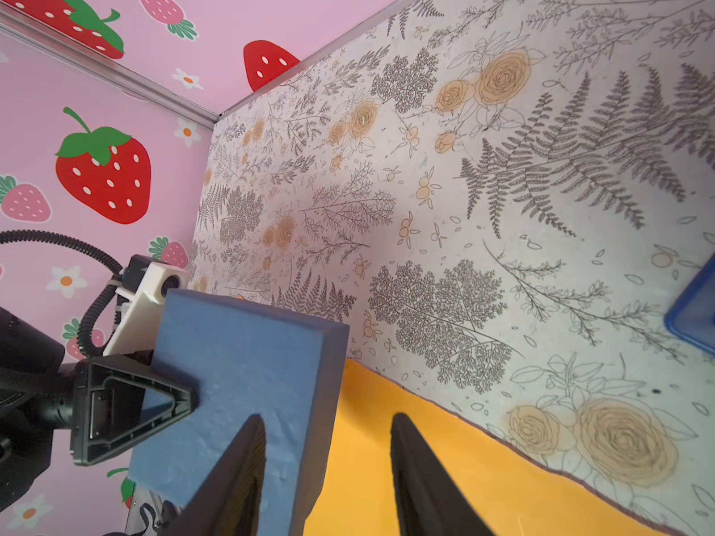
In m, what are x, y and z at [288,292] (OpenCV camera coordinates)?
(-0.094, 0.030, 0.394)

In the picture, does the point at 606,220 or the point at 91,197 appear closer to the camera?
the point at 606,220

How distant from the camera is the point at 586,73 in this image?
21.1cm

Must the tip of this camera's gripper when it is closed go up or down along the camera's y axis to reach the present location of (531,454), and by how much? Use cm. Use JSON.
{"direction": "down", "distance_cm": 6.1}

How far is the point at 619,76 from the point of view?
0.657 ft

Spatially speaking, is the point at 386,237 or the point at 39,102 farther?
the point at 39,102

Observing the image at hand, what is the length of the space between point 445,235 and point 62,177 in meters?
0.721

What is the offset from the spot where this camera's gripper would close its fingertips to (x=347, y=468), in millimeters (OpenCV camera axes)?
(0, 130, 196)

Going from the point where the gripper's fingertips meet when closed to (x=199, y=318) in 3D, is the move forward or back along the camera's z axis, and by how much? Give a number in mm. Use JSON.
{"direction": "forward", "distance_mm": 113}

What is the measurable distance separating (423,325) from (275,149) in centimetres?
36.0

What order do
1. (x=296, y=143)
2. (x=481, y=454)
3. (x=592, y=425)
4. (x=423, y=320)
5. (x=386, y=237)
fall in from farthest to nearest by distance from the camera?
(x=296, y=143) → (x=386, y=237) → (x=423, y=320) → (x=481, y=454) → (x=592, y=425)

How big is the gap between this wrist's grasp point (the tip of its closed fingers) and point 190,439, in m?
0.162

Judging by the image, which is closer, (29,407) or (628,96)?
(628,96)

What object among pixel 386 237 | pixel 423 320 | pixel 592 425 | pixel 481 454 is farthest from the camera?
pixel 386 237

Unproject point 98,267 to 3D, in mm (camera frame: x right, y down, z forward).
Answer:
(-552, -1, 587)

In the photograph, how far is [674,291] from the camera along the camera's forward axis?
0.569 ft

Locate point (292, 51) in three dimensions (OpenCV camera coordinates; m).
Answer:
(-0.107, -0.328, 0.469)

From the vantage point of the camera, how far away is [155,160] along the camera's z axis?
0.648 m

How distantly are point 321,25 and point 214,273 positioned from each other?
1.391ft

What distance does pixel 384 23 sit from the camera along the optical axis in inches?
13.54

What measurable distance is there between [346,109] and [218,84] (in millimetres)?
389

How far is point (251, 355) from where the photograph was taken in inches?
7.70

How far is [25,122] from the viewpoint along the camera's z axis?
1.596ft

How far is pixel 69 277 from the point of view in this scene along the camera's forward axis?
556 mm

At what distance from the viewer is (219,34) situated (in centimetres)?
45.4

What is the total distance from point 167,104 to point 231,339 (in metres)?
0.683

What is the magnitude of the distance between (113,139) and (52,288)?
12.28 inches
